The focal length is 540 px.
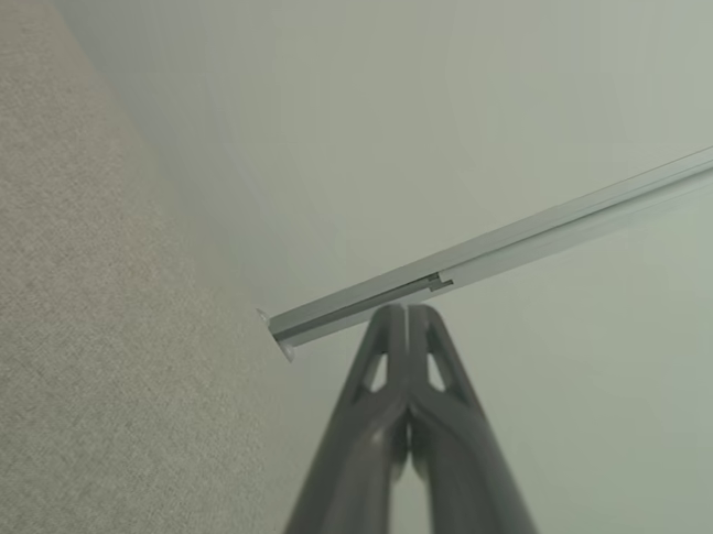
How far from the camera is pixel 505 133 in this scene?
66.3 cm

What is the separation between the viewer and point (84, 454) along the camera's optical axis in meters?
0.222

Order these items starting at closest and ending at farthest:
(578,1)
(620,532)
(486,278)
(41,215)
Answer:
(41,215), (578,1), (486,278), (620,532)

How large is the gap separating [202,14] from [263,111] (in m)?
0.117

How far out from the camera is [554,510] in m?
0.982

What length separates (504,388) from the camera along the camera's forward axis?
851 mm

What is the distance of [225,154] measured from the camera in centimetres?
67.6

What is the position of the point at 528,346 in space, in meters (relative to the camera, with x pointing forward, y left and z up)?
(0.815, -0.270, -0.124)

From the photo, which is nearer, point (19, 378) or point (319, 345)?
point (19, 378)

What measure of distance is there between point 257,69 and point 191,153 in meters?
0.130

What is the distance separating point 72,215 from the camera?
0.908 feet

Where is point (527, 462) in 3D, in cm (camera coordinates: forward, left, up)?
(92.2, -30.5, -35.1)

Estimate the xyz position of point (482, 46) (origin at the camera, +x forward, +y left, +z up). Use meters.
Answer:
(0.617, -0.147, 0.256)

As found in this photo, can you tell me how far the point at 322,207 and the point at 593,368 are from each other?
1.659ft

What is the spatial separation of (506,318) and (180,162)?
0.495m

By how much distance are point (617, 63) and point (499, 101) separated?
0.149 metres

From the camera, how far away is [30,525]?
190mm

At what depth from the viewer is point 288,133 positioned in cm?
66.4

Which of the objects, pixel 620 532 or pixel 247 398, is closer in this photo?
pixel 247 398

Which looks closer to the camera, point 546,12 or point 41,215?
point 41,215

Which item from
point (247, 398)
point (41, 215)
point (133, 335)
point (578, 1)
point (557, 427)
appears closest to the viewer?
point (41, 215)

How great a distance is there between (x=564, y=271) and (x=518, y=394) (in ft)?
0.756

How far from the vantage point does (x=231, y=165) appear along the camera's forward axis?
2.233ft
